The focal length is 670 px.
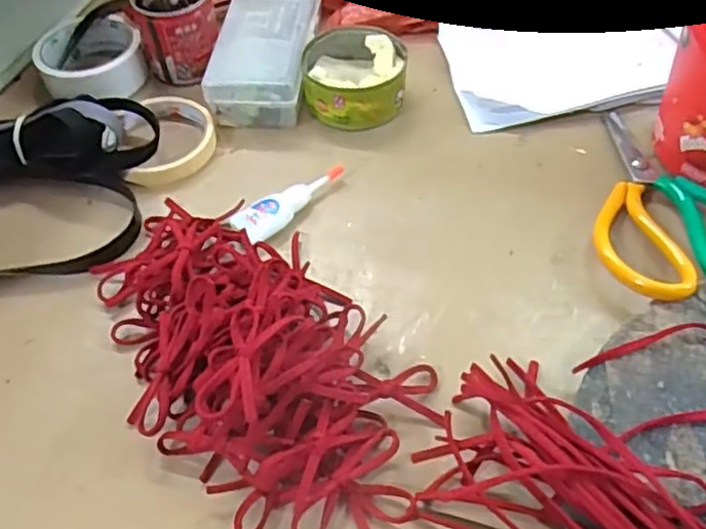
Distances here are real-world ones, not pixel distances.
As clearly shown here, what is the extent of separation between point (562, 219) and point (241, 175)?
0.772ft

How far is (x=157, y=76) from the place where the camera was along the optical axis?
0.571 m

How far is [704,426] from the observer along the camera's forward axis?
351 mm

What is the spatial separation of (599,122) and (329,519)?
1.149ft

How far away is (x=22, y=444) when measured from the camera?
1.249 ft

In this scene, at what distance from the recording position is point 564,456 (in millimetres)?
319

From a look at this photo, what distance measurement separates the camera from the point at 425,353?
1.332ft

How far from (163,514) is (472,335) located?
20.2cm

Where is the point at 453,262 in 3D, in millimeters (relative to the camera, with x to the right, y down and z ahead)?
(66, -1, 443)

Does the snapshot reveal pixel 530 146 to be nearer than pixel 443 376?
No

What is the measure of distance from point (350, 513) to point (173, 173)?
0.286 m

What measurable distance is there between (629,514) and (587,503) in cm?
1.9

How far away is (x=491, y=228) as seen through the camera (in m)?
0.460

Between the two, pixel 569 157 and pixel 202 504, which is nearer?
pixel 202 504

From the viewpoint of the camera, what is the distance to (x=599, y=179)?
47.8 cm

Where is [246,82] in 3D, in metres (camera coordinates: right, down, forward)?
(-0.081, -0.138, 0.509)

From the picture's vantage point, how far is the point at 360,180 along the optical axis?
497 millimetres

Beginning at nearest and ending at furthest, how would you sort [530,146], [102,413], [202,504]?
1. [202,504]
2. [102,413]
3. [530,146]

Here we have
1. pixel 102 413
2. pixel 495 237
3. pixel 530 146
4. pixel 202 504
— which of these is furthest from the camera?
pixel 530 146

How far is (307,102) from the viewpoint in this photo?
1.759ft

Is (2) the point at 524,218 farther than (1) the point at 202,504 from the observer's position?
Yes

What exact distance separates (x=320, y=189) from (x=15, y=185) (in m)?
0.231

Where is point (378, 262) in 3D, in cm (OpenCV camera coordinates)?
(1.7, -0.1, 44.8)
